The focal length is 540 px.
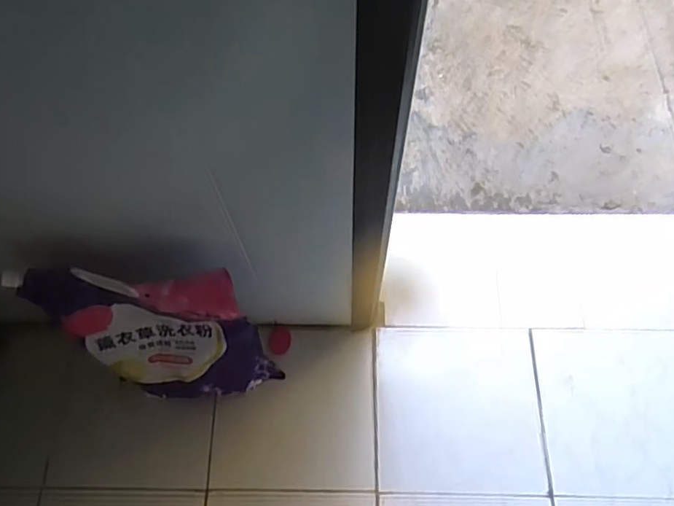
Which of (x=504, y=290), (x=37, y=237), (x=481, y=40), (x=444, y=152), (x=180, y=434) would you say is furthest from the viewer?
(x=481, y=40)

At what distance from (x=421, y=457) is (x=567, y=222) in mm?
621

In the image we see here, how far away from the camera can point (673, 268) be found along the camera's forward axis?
120.3cm

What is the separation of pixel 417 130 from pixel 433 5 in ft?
1.416

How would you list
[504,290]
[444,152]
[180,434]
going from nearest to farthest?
1. [180,434]
2. [504,290]
3. [444,152]

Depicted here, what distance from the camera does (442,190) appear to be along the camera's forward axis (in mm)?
1288

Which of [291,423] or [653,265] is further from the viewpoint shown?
[653,265]

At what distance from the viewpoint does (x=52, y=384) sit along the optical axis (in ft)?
3.490

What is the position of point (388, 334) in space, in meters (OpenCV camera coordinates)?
(0.110, 0.173, 1.145)

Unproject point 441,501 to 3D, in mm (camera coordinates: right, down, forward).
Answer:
(199, 471, 1022)

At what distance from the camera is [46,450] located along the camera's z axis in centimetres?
104.5

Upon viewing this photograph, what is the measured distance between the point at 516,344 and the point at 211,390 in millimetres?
629

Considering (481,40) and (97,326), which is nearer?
(97,326)

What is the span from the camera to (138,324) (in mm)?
913

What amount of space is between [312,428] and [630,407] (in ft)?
2.097

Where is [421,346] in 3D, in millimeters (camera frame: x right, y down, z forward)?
(178, 198, 1135)

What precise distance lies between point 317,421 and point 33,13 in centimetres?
83.7

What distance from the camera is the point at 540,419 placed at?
41.92 inches

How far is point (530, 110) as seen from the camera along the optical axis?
1.386m

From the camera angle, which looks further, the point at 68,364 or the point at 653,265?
the point at 653,265

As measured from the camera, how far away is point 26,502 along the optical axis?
3.343 ft

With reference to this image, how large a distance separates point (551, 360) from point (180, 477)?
78.2cm

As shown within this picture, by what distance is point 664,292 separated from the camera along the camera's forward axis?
117.3 centimetres
